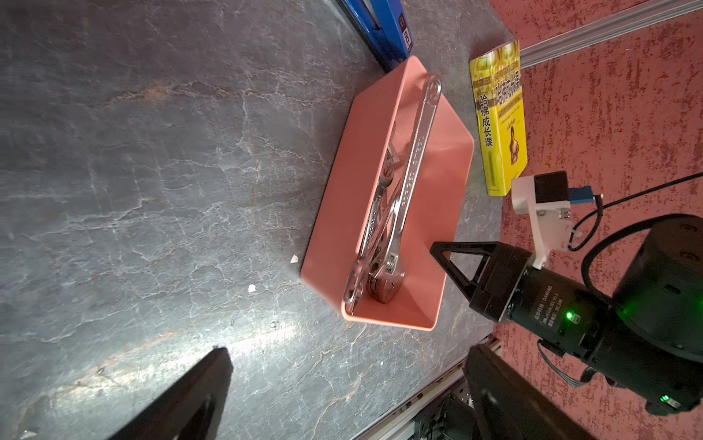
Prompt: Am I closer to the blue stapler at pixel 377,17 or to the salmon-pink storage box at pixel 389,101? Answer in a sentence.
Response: Go with the salmon-pink storage box.

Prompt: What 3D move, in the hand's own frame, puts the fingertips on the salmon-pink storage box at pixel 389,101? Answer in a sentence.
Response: Go 0.037 m to the right, 0.075 m up and 0.184 m forward.

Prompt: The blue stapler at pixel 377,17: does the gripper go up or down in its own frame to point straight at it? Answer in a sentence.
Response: To aim directly at the blue stapler at pixel 377,17, the end effector must shift, in its own frame, up.

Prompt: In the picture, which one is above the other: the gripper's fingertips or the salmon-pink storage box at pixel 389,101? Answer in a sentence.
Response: In the picture, the salmon-pink storage box at pixel 389,101 is above the gripper's fingertips.

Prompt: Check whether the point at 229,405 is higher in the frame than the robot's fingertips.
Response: No.

